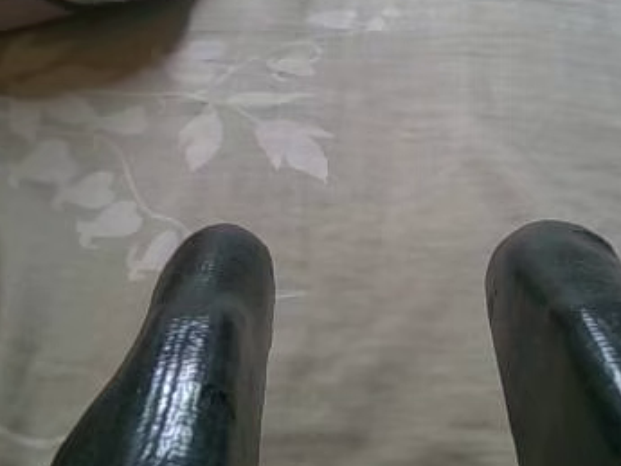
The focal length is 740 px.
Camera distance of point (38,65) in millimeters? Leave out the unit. 362
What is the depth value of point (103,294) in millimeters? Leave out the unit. 284
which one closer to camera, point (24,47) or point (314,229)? point (314,229)
